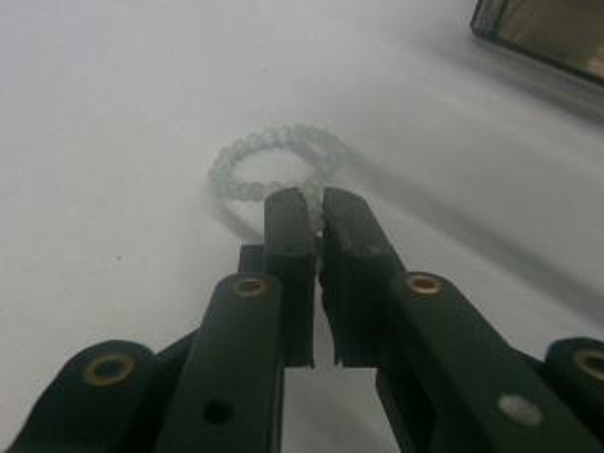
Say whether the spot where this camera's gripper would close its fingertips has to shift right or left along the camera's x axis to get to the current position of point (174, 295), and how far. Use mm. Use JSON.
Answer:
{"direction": "left", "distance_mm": 43}

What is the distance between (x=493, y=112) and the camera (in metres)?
0.154

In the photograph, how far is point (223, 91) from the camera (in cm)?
16.3

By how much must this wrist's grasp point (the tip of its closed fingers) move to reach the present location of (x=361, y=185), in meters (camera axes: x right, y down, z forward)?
(0.017, -0.022, 0.028)

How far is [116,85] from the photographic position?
167 mm

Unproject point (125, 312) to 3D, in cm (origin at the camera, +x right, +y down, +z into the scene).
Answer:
(-5.5, 2.7, 12.4)

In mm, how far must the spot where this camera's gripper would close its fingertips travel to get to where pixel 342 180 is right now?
38

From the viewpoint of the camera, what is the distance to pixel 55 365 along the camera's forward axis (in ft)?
0.384

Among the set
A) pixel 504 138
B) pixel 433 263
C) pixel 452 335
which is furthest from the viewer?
pixel 504 138

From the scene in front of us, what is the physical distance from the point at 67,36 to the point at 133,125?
0.069 metres

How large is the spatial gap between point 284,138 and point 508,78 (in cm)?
9.1

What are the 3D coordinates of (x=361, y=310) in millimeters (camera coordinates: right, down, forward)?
(12, 17, 82)

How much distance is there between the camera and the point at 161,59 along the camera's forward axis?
0.173 metres

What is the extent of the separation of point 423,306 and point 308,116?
0.340 ft

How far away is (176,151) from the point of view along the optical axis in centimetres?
15.0

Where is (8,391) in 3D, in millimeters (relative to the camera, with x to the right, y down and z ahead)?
(-86, 48, 114)

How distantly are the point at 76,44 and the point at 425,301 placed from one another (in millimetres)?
190

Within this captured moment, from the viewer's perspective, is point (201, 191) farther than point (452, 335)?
Yes

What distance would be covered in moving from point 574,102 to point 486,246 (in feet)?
0.234

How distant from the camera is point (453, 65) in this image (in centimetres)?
16.5

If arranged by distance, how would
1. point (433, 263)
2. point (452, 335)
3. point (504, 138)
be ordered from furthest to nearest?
point (504, 138), point (433, 263), point (452, 335)

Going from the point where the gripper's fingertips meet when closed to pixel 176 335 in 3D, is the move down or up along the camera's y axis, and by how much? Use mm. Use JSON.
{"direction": "down", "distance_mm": 24}

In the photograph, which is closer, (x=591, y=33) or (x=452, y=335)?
(x=452, y=335)

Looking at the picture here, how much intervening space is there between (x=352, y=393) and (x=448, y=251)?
0.052 m

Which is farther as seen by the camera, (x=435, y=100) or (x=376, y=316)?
(x=435, y=100)

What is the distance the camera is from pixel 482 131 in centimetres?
15.0

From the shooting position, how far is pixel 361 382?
11.3cm
